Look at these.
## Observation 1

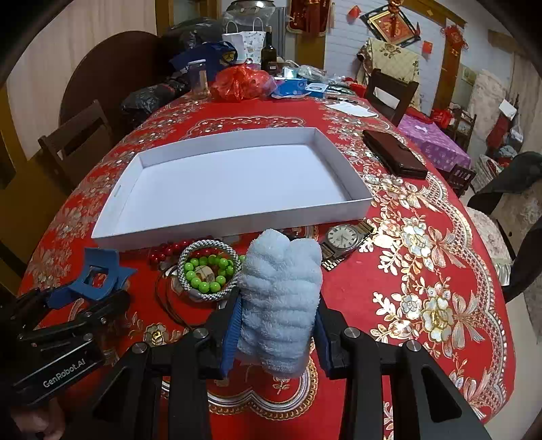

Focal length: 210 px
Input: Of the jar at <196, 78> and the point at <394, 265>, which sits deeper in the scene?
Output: The jar at <196, 78>
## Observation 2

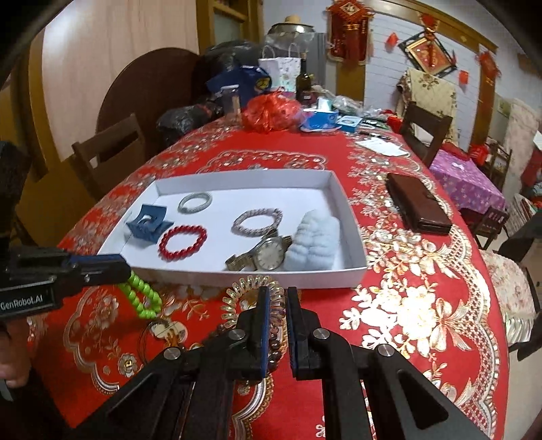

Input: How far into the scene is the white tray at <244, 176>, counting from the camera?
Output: 0.346 m
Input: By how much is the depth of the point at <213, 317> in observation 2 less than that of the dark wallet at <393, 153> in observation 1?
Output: 0.131 m
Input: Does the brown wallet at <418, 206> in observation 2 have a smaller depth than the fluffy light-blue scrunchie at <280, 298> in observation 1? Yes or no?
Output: No
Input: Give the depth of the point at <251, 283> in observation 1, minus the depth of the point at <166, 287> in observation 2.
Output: -0.111 m
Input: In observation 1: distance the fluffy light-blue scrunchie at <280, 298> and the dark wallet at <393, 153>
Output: 0.370 m
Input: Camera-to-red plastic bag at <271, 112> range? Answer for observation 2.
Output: 0.621 m
